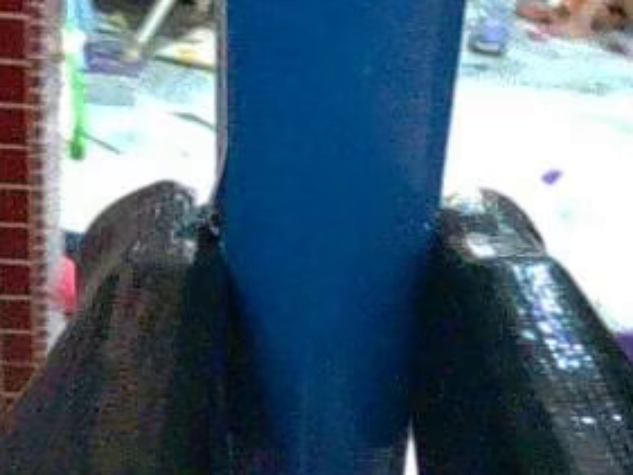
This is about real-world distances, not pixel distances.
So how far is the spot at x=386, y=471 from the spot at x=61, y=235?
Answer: About 43.6 inches
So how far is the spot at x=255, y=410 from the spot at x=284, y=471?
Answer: About 0.3 inches
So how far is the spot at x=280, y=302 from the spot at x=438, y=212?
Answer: About 0.7 inches
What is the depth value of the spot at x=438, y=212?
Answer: About 3.3 inches
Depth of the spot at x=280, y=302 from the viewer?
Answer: About 3.2 inches
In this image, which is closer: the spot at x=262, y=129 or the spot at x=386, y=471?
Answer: The spot at x=262, y=129
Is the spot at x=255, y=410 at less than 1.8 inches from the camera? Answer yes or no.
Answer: No
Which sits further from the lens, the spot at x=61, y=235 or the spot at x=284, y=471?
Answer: The spot at x=61, y=235
